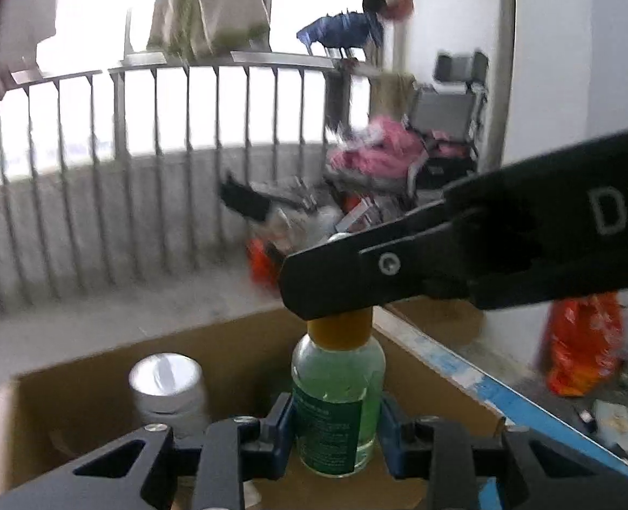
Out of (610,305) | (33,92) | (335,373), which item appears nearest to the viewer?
(335,373)

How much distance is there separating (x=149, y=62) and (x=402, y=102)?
138.7 centimetres

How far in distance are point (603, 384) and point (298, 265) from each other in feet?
5.016

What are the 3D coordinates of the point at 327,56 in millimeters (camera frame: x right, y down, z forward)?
(61, -1079, 1991)

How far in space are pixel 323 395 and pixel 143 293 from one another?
1.815 meters

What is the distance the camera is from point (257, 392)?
1.208 ft

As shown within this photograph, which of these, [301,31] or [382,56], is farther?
[382,56]

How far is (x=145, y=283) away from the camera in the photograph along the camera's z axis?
1852 mm

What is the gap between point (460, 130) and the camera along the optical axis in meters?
1.624

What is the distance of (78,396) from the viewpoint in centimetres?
29.4

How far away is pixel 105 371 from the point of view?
1.005 feet

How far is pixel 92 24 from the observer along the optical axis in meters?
1.427

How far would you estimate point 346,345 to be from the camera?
0.383 feet

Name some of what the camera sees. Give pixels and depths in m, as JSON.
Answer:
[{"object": "open cardboard box", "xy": [78, 387], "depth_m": 0.294}, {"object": "white-lidded jar", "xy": [167, 387], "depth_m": 0.273}, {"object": "small green dropper bottle", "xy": [337, 414], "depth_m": 0.118}]

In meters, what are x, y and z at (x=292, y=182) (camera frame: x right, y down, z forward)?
(-0.092, -0.307, 1.690)

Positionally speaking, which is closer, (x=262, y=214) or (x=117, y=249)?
(x=262, y=214)

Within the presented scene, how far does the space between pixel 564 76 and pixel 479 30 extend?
0.905 metres

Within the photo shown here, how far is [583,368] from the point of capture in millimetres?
1013
